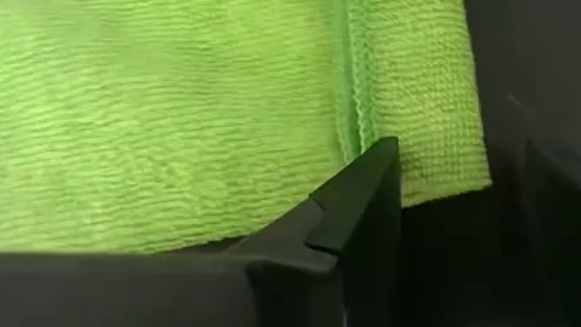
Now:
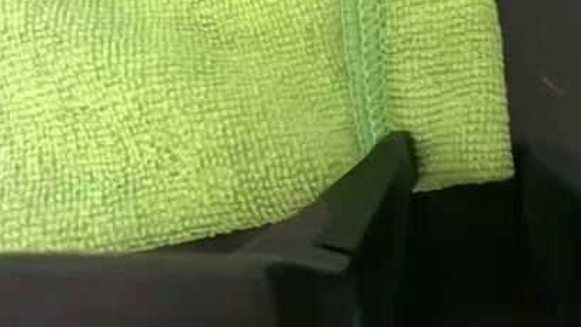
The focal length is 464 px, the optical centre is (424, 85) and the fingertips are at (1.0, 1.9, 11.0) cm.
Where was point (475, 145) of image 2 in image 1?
[457, 157]
